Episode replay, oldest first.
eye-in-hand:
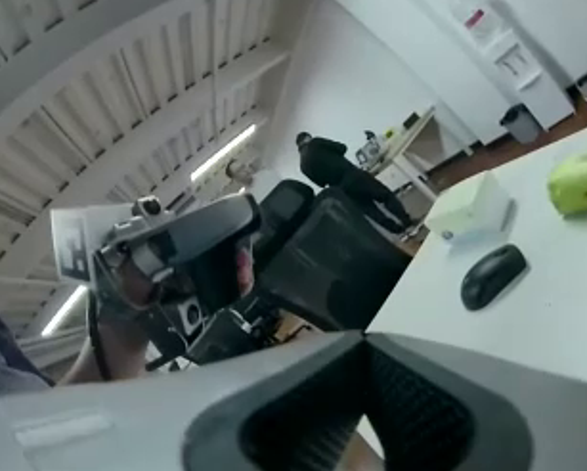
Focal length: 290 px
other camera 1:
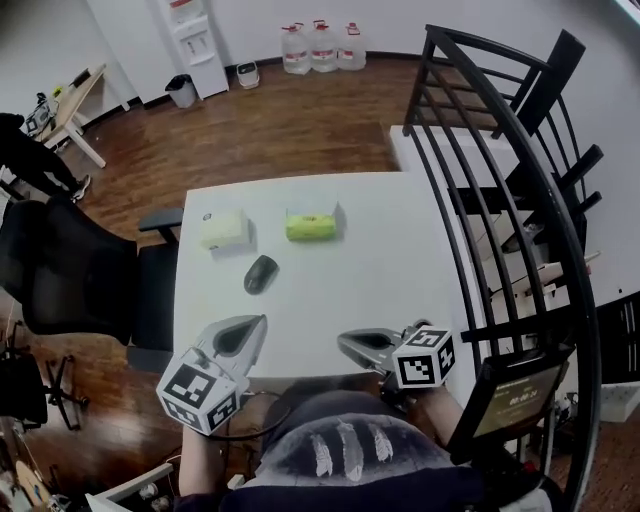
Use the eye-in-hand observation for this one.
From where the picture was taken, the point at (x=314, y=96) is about 3.97 m away.
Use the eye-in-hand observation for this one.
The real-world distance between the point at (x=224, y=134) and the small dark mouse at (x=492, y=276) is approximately 5.36 m.
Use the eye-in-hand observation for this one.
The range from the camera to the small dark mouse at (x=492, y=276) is 0.34 m.
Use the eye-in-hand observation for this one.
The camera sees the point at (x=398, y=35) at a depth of 2.27 m.
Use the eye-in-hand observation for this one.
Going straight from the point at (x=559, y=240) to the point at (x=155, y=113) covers 4.09 m.
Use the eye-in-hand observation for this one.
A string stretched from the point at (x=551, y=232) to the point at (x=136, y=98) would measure 3.79 m.
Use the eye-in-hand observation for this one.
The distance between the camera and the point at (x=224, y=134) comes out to 5.13 m.
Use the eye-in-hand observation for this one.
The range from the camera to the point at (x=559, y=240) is 0.28 m.
